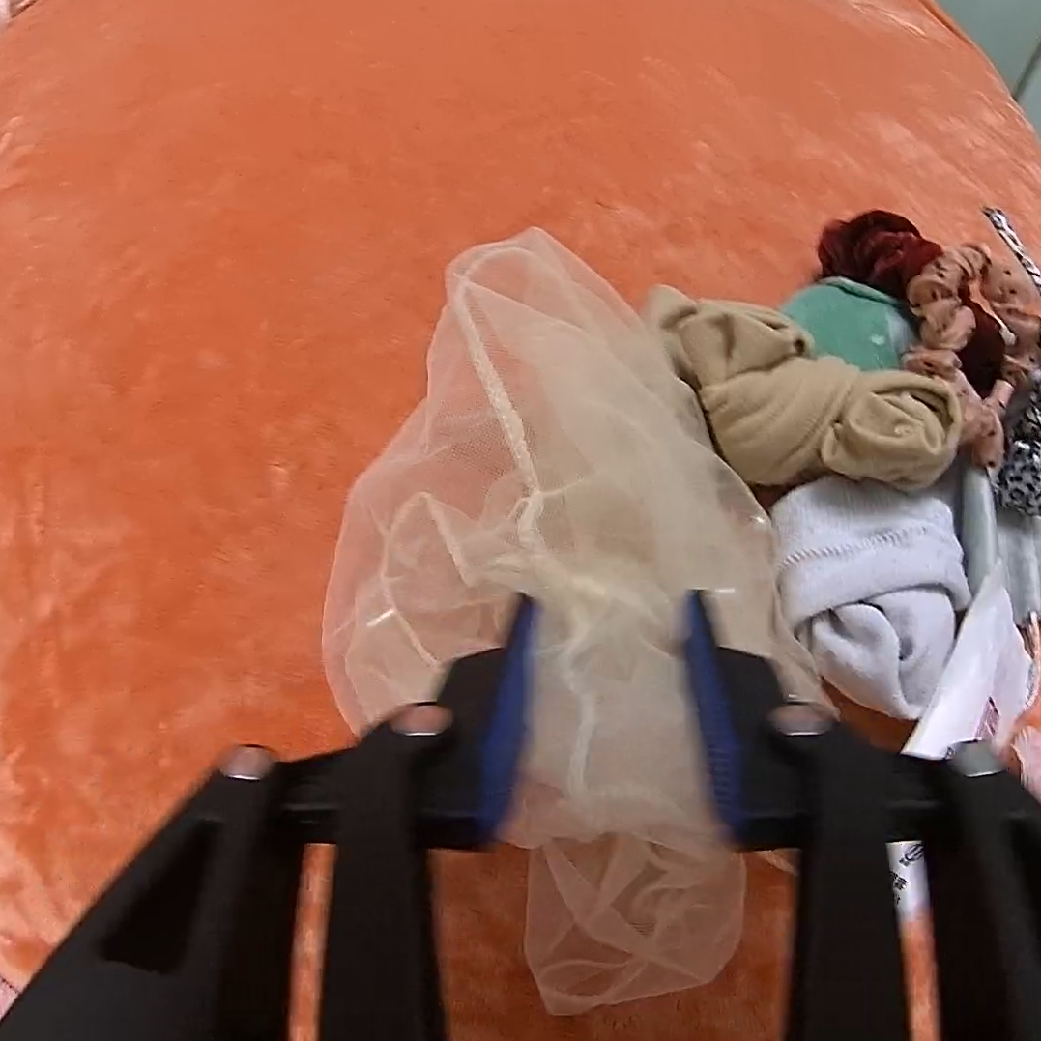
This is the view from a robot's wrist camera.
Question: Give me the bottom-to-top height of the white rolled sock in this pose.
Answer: roughly 3.9 cm

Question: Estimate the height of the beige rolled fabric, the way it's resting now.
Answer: roughly 5.7 cm

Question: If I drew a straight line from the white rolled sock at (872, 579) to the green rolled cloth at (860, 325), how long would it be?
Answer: roughly 8.8 cm

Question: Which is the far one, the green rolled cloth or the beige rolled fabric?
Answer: the green rolled cloth

